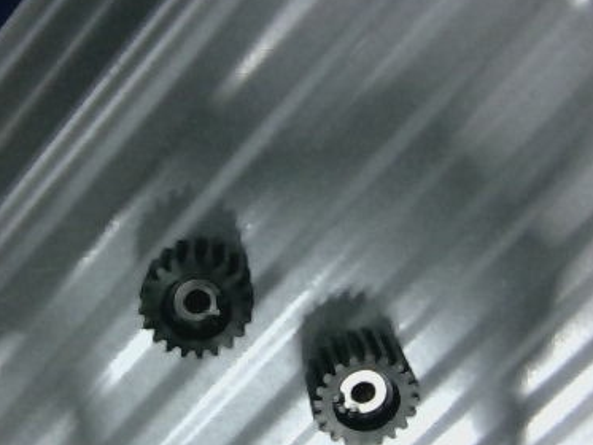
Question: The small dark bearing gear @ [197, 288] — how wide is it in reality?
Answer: 2.0 cm

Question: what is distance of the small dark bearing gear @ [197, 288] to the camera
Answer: 13.9 cm

